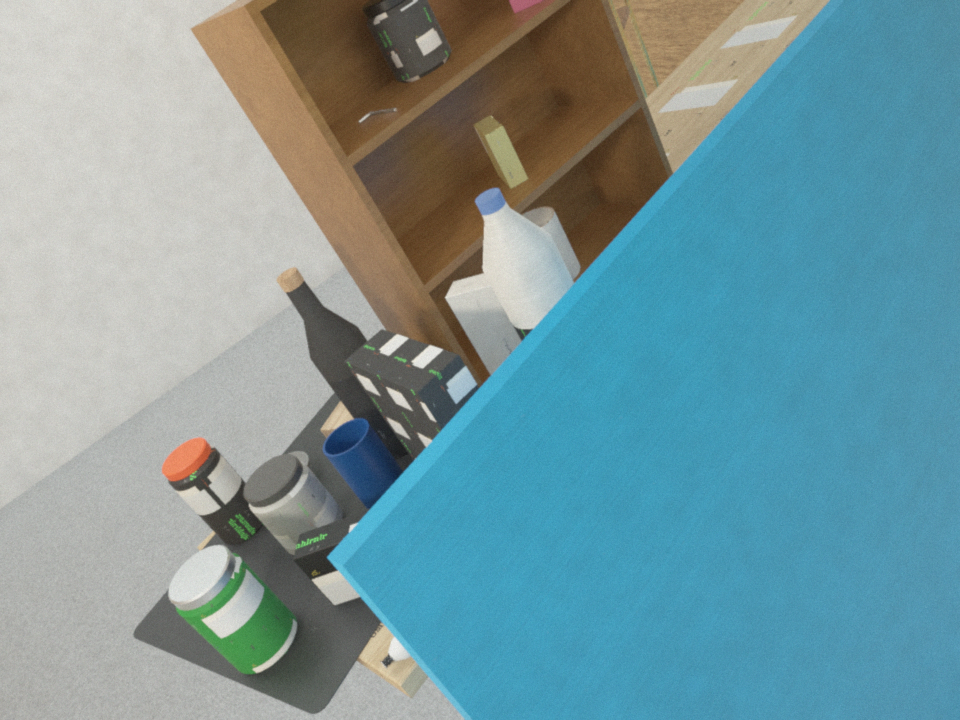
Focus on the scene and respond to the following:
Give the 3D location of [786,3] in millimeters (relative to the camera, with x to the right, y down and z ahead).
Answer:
(690, -802, 1860)

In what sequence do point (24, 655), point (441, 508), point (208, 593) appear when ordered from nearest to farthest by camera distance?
point (441, 508)
point (208, 593)
point (24, 655)

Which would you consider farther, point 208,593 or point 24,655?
point 24,655

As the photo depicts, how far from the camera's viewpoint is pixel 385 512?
0.568 metres

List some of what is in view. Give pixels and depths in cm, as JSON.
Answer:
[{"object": "jar", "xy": [233, 609], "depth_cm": 90.3}]

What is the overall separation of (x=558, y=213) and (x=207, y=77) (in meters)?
3.111

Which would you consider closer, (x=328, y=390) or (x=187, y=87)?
(x=328, y=390)

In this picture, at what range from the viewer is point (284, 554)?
111.0 cm

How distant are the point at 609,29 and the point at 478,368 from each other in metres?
0.522

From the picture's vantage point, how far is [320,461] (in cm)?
125.1

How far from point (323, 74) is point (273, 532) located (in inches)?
24.26

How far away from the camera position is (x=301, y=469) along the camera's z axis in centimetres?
106.0

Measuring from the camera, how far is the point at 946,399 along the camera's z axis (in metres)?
1.236

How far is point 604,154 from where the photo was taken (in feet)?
4.503

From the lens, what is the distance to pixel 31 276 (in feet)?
12.701

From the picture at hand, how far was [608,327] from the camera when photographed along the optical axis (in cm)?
69.8

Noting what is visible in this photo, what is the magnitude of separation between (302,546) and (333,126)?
564mm

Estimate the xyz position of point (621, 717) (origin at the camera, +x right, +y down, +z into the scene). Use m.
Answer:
(0.132, 0.334, 0.772)
